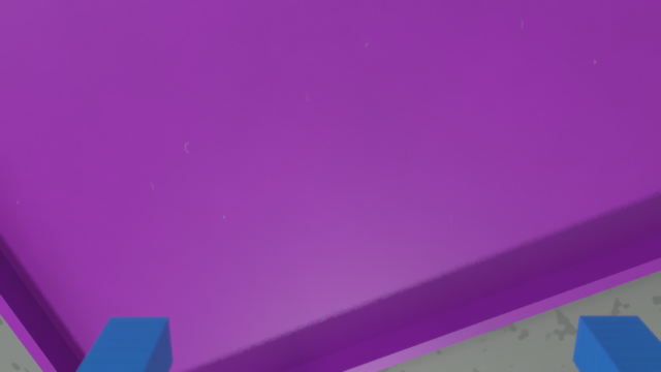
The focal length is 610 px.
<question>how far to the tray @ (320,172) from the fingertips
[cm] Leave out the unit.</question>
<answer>9</answer>
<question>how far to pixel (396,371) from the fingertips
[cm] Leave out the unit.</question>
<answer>12</answer>
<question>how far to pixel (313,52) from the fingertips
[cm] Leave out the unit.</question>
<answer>10</answer>
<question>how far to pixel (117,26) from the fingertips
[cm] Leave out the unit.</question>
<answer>13</answer>
